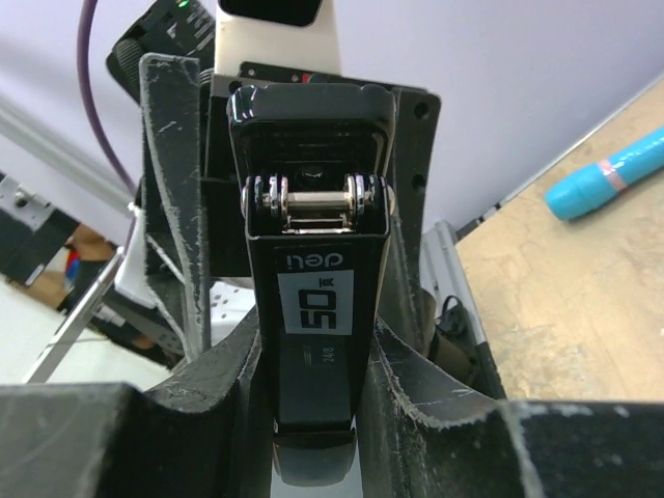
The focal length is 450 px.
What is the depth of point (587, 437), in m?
0.031
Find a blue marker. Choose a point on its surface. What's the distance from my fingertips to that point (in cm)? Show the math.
Where the fingertips would meet: at (315, 335), depth ~ 14.8 cm
Blue marker: at (598, 182), depth ~ 45.1 cm
Forward = object depth - fingertip depth = 45.1 - 14.8 = 30.3 cm
Right of the fingertips ~ 28.2 cm
Down from the fingertips ~ -10.0 cm
Straight-line distance = sqrt(forward**2 + right**2 + down**2) = sqrt(30.3**2 + 28.2**2 + (-10.0)**2) = 42.6 cm
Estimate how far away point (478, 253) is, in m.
0.598
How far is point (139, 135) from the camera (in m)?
0.655
